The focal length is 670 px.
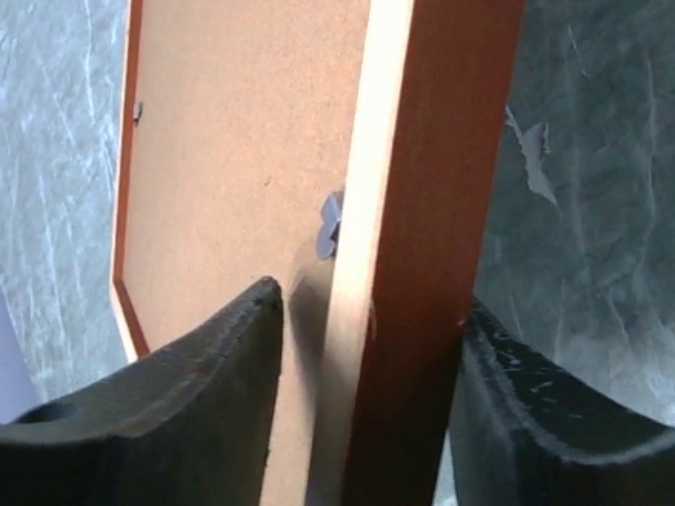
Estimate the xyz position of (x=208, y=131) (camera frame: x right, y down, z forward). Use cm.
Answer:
(-4.5, -4.3, 23.9)

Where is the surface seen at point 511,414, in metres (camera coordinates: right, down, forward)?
(0.020, 0.019, 0.077)

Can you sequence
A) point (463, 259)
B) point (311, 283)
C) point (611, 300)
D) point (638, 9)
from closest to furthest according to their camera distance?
point (463, 259)
point (311, 283)
point (638, 9)
point (611, 300)

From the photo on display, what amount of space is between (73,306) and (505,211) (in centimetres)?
38.2

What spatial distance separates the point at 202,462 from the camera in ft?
0.270

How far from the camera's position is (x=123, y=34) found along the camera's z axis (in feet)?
1.417

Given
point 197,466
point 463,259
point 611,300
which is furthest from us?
point 611,300

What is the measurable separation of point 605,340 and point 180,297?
0.540ft

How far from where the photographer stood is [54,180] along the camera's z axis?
0.522 meters

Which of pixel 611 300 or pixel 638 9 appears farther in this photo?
pixel 611 300

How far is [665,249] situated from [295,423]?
0.506ft

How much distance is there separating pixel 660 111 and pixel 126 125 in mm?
295

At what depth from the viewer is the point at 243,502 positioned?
0.106m

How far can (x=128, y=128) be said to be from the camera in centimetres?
39.7

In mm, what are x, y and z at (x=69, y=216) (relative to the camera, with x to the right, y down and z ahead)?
(-199, -28, 513)

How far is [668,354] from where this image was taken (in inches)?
9.19

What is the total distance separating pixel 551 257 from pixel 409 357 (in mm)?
163

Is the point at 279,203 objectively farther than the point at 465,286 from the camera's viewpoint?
Yes

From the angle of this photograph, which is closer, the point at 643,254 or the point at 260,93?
the point at 260,93

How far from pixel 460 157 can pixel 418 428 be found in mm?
48

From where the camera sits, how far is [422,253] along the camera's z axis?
108mm

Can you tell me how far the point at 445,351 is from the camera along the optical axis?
116 mm

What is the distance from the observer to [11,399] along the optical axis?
23.85 inches
